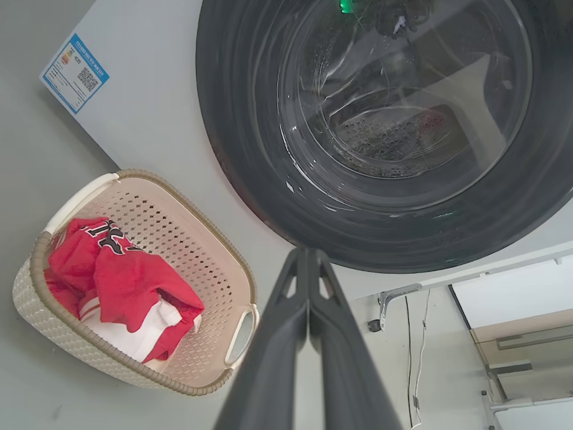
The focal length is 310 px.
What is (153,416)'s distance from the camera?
471 mm

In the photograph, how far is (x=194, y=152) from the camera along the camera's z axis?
455mm

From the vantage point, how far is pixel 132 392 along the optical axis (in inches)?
18.07

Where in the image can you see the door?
(416, 123)

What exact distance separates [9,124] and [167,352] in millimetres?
381

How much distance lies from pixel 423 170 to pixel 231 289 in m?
0.326

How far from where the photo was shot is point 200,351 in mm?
431

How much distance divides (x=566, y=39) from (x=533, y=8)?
4.3 centimetres

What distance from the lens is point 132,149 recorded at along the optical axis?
475 mm

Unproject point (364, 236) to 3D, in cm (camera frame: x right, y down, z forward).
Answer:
(10.5, 3.1, 41.3)

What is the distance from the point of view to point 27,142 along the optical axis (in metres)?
0.456

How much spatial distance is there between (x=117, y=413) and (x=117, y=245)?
23.5cm

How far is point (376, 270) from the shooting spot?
0.408 meters

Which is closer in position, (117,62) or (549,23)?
(549,23)

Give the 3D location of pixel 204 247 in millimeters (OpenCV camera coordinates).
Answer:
(-128, 53, 506)

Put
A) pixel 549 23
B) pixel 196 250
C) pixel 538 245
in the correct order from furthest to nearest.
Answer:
pixel 196 250, pixel 538 245, pixel 549 23

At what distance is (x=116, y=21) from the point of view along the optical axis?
366mm

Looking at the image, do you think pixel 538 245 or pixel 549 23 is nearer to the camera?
pixel 549 23
